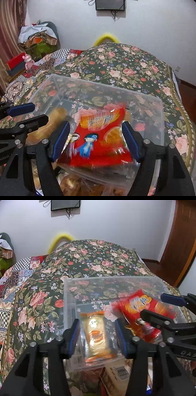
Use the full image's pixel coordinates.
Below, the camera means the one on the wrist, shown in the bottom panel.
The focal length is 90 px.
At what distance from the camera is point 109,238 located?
4.248 ft

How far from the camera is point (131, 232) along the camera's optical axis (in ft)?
4.111

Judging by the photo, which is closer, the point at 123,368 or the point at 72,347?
the point at 72,347

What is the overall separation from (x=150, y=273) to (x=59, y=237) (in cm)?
131.3

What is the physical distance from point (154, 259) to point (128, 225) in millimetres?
1161

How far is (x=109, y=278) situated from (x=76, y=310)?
4.28 inches

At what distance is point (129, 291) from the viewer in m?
0.234

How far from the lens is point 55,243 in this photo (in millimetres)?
1125

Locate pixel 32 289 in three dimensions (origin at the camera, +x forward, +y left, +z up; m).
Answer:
(0.246, 0.214, 0.026)

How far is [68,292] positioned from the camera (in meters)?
0.162

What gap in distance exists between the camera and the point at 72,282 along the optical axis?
0.174 metres

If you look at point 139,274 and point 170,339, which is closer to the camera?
point 170,339

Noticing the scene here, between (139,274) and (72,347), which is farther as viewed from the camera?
(139,274)

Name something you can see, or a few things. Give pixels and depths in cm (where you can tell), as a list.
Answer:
- patchwork quilt [3,296]
- bed [98,260]: 47.4 cm
- clear plastic bin [67,296]
- orange-edged snack packet [95,332]: 16.4 cm

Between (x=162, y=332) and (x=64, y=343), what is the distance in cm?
10.2

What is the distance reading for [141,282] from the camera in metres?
0.221

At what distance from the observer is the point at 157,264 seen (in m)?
1.865

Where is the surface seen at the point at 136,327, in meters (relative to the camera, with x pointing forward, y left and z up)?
(0.143, -0.065, -0.051)
